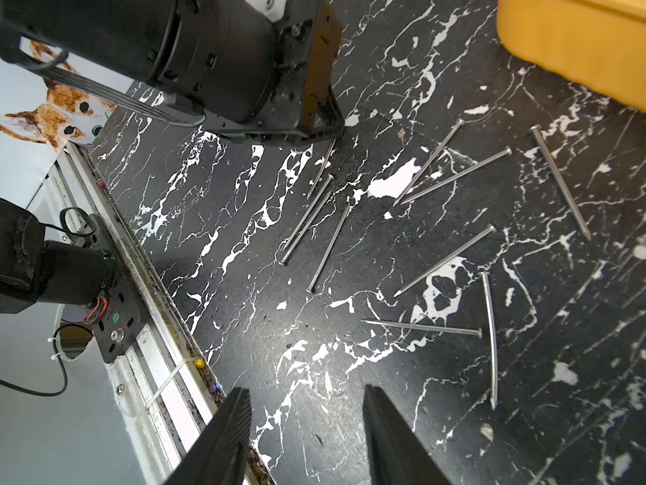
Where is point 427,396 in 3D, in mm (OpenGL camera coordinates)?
(66, -92, -177)

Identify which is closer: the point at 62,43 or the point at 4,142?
the point at 62,43

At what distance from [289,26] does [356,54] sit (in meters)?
0.130

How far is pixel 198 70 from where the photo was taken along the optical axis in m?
0.140

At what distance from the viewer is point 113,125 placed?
0.426m

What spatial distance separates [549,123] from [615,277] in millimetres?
98

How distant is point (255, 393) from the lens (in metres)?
0.220

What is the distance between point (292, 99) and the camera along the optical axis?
16.2cm

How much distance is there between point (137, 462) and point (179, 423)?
5.8cm

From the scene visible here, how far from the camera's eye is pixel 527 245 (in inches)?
7.02

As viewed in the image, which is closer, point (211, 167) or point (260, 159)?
point (260, 159)

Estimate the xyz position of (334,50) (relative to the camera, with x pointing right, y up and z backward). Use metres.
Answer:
(0.007, 0.112, -0.172)

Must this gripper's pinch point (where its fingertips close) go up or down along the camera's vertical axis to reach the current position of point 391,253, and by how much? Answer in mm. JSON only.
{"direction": "up", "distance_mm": 44}

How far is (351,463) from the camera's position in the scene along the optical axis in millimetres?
183

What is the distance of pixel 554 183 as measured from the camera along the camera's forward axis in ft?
0.596

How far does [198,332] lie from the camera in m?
0.257

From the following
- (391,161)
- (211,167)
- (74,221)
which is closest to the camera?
(391,161)

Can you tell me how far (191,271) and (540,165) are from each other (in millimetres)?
307

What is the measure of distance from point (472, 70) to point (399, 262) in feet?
0.497

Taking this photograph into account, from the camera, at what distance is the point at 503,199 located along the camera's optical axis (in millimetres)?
190

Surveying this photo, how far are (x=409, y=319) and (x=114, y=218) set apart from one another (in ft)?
1.311

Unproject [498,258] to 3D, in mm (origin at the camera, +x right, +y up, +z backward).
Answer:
(112, -10, -182)

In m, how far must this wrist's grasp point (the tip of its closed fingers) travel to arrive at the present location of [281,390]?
0.134

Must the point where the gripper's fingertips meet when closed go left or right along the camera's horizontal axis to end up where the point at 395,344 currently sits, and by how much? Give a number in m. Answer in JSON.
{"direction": "right", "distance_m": 0.055}

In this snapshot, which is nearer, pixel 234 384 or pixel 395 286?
pixel 395 286

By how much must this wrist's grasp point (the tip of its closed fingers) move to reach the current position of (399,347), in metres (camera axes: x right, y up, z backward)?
(0.057, -0.016, -0.095)

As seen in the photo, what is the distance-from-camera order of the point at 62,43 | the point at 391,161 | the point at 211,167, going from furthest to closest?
the point at 211,167 → the point at 391,161 → the point at 62,43
